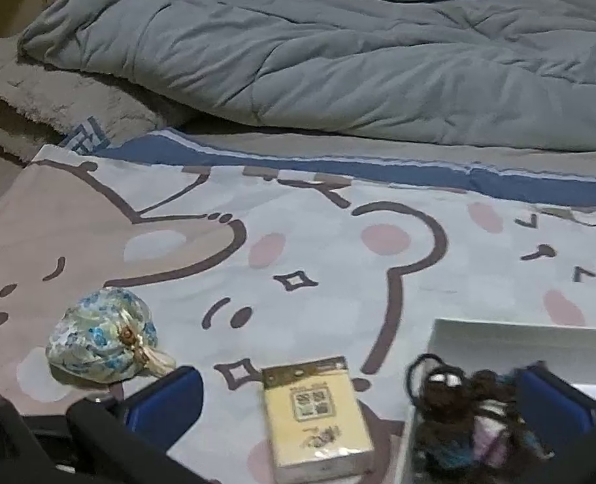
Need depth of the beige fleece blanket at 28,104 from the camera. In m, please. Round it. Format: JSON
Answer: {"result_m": 0.65}
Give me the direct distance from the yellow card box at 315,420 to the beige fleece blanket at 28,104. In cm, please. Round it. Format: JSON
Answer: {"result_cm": 66}
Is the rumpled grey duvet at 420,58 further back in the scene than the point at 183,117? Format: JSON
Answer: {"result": false}
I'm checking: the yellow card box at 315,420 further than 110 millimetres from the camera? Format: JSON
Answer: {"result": true}
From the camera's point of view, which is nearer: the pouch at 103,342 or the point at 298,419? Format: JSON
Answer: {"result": "point at 298,419"}
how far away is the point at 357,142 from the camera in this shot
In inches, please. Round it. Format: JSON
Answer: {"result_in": 26}
